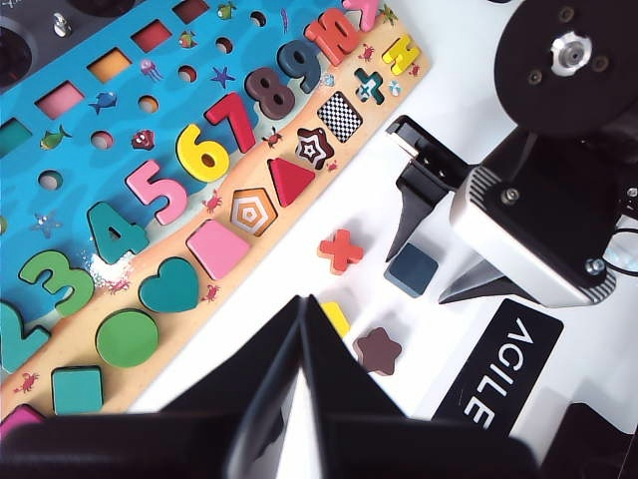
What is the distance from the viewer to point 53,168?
0.851 feet

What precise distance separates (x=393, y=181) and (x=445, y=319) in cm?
11.4

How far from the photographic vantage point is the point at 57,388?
0.244 meters

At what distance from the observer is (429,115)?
0.389 metres

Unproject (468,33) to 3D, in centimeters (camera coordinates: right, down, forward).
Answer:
(13.5, -19.9, 43.7)

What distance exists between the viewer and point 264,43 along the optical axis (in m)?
0.331

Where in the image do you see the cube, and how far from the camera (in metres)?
(413, 270), 0.325 metres

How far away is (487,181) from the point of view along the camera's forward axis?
19.7 centimetres

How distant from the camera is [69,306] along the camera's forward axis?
0.253m

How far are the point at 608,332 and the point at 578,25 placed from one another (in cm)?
30.5

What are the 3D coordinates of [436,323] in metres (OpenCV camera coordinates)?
(0.079, 0.061, 0.331)

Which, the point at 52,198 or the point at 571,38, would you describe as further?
the point at 52,198

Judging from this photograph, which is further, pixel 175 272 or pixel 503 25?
pixel 503 25

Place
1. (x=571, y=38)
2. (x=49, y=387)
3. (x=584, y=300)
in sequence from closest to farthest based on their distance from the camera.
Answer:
(x=571, y=38), (x=584, y=300), (x=49, y=387)

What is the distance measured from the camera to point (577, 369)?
14.07 inches

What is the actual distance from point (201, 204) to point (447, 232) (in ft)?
0.614

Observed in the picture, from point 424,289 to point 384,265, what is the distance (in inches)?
1.30

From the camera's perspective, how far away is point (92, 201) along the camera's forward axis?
0.871ft
